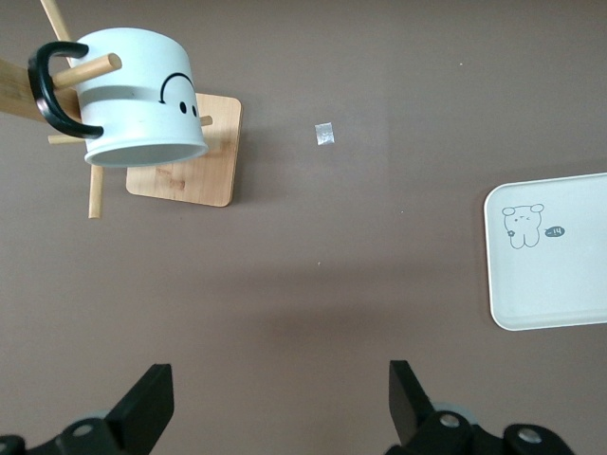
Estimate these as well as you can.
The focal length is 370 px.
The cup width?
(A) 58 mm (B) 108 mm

B

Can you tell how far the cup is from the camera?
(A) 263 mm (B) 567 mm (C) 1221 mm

A

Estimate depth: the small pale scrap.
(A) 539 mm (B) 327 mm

A

